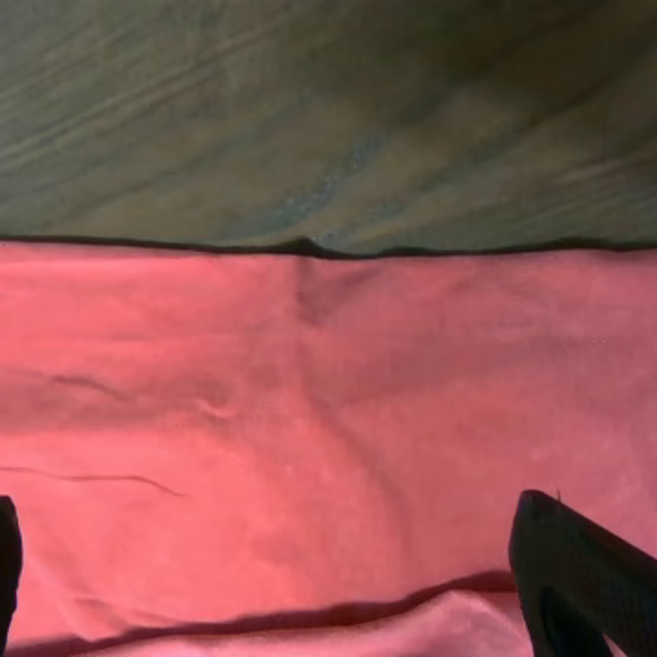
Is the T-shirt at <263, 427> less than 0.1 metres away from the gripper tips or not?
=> no
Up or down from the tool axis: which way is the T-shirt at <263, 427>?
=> down
